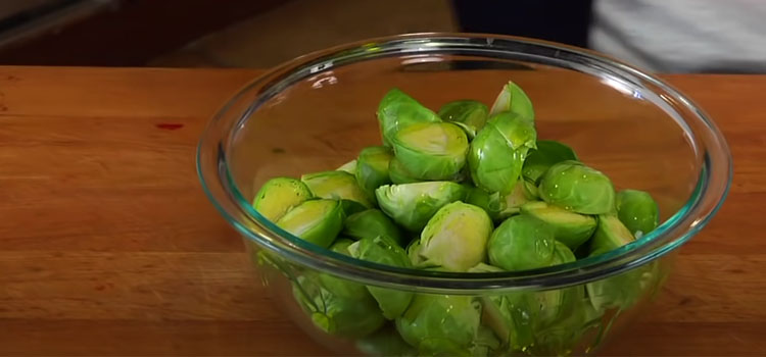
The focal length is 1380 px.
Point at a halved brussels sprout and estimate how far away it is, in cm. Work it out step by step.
Position in the image: (336, 309)
Edges: (293, 288), (379, 327)
Size in pixels = sqrt((379 - 293)^2 + (327 - 288)^2) = 94 px
Actual size ≈ 4.0 cm
Distance = focal length * actual size / size in pixels = 1380 * 4.0 / 94 = 58.7 cm
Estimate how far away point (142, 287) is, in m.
0.650
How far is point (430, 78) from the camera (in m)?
0.766
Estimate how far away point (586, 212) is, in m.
0.612
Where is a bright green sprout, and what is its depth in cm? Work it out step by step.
Position in the image: (417, 201)
Edges: (380, 207), (466, 192)
Size in pixels = sqrt((466 - 380)^2 + (207 - 192)^2) = 87 px
Actual size ≈ 3.8 cm
Distance = focal length * actual size / size in pixels = 1380 * 3.8 / 87 = 60.3 cm
